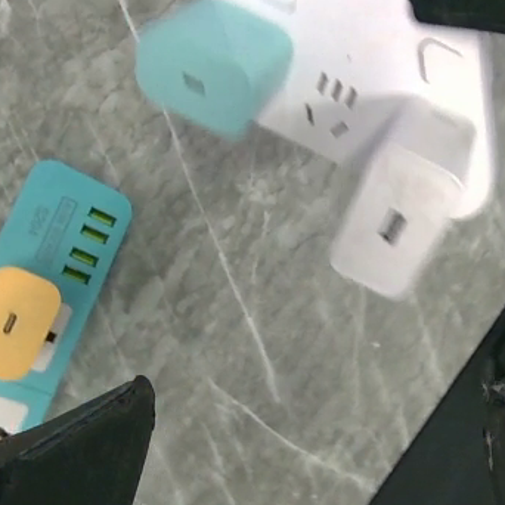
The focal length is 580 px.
Operator: Find the distance between the white plug near (411, 186) and the camera. I need it in meters. Format: JSON
Robot: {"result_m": 0.184}
Operator: If the gripper moves 0.05 m in the direction it points, is it still short of the teal plug near (214, 61), or not? Format: JSON
Robot: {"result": true}
Operator: Lateral shift needed to align the end effector with the teal plug near (214, 61)? I need it in meters. Format: JSON Use signs: + is right.
Robot: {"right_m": -0.036}
Operator: I need to line up with the white plug near (411, 186). How far sideways? I need it in meters. Format: JSON Use signs: + is right.
Robot: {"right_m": 0.028}
